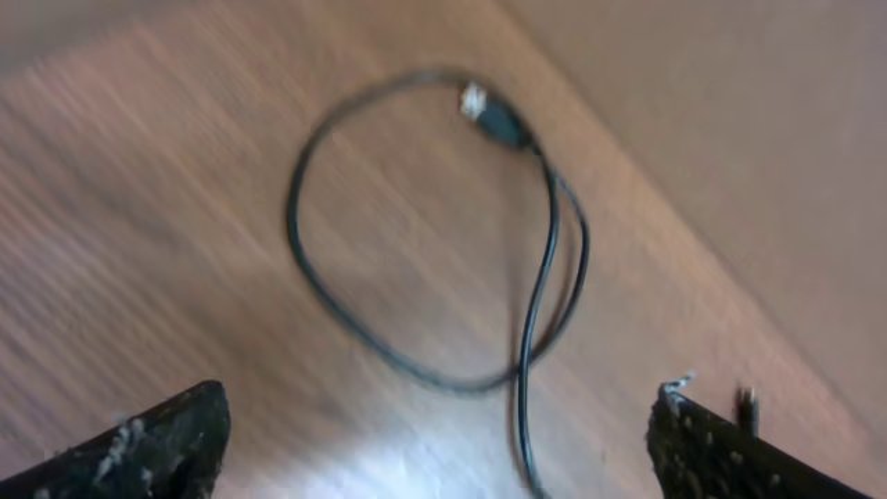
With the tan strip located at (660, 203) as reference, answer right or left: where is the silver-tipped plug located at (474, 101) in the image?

left

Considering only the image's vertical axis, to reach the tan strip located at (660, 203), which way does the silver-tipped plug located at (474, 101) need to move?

down

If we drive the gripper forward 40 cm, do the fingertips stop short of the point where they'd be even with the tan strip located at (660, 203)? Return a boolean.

false

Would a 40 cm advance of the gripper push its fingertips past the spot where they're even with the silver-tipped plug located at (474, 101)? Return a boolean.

true

